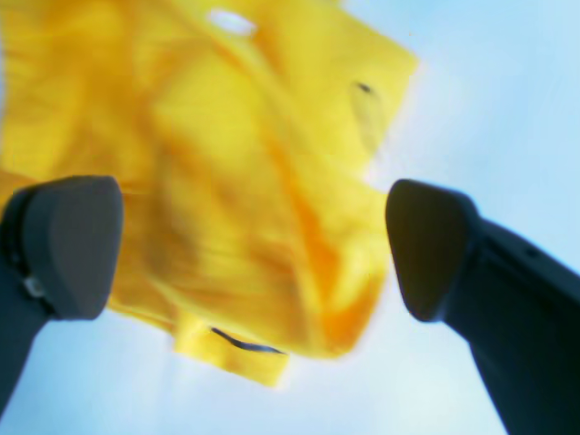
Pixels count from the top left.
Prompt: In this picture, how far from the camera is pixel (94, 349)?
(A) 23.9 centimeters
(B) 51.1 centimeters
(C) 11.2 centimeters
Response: (A) 23.9 centimeters

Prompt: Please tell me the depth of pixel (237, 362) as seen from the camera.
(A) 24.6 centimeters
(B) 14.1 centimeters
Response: (A) 24.6 centimeters

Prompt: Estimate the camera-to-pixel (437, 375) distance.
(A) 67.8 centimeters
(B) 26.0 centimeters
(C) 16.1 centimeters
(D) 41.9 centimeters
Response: (B) 26.0 centimeters

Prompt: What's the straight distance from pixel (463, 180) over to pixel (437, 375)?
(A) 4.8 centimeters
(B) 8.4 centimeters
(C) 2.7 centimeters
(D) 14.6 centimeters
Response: (D) 14.6 centimeters

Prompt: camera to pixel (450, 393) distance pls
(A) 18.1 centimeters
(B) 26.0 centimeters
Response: (B) 26.0 centimeters

